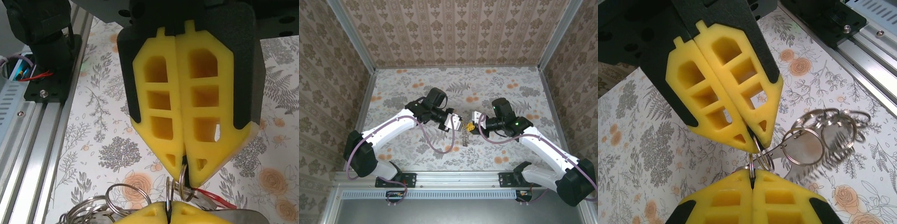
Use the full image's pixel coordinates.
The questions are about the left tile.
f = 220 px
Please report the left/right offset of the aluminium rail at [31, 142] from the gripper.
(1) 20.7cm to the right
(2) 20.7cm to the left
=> 2
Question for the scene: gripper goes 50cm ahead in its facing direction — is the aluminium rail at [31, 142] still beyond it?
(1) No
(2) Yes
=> 1
